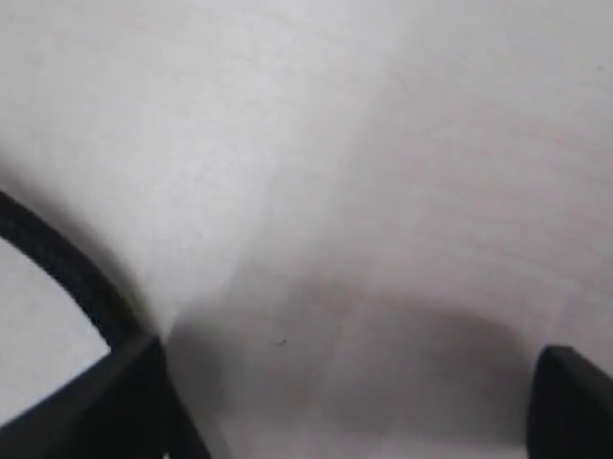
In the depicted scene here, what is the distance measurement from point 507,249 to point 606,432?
37 mm

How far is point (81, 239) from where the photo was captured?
0.130 meters

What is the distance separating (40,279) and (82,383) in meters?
0.040

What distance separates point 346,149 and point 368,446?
53 millimetres

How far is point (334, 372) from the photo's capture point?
0.127 m

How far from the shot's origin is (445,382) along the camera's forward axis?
125mm

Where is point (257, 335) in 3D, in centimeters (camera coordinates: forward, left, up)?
(12.8, 0.9, -1.9)

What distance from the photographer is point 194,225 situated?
0.415 ft

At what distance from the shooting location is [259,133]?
0.402 ft

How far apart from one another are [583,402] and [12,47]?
10.8cm

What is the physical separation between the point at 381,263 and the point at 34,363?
0.217 ft

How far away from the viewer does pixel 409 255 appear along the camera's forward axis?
0.122m

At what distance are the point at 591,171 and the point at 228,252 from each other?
0.205 feet

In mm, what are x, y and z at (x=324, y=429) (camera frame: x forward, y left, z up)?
(129, -3, -35)

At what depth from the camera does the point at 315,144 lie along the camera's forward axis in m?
0.122

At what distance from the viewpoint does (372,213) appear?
0.122m

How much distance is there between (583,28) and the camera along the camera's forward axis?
11.3cm

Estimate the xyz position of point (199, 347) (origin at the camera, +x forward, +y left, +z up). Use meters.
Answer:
(0.130, 0.019, -0.021)
